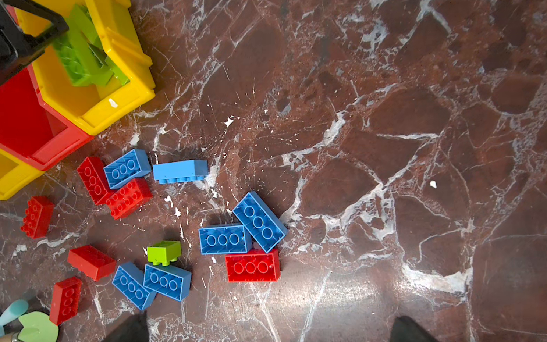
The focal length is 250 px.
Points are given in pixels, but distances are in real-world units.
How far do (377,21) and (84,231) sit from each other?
51.0cm

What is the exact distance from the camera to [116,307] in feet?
1.266

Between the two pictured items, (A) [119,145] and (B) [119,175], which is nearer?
(B) [119,175]

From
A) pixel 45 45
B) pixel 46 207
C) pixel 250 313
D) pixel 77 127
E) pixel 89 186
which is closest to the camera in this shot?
pixel 45 45

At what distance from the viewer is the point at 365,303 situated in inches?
10.99

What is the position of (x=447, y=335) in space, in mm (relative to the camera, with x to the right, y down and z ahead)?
(180, 160, 256)

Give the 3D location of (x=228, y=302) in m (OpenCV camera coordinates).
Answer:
(-0.062, 0.168, 0.328)

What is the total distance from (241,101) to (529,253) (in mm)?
332

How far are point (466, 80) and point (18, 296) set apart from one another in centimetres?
78.3

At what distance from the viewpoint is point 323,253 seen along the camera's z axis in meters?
0.293

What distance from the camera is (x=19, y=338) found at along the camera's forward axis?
44.1 centimetres

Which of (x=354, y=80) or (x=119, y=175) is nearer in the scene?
(x=354, y=80)

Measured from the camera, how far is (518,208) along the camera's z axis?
9.50 inches

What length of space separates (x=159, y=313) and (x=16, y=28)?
0.355 m

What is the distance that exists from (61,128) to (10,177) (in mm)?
108

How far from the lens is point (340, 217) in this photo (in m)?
0.287

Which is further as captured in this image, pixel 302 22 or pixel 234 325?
pixel 234 325

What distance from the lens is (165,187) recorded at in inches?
14.00

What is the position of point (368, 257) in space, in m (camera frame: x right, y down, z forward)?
(0.105, 0.092, 0.279)

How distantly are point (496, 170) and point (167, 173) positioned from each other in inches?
14.02

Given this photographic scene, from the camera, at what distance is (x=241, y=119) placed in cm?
32.1

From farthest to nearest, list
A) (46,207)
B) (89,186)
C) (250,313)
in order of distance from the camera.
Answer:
(46,207) → (89,186) → (250,313)

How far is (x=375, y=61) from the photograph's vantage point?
277 millimetres
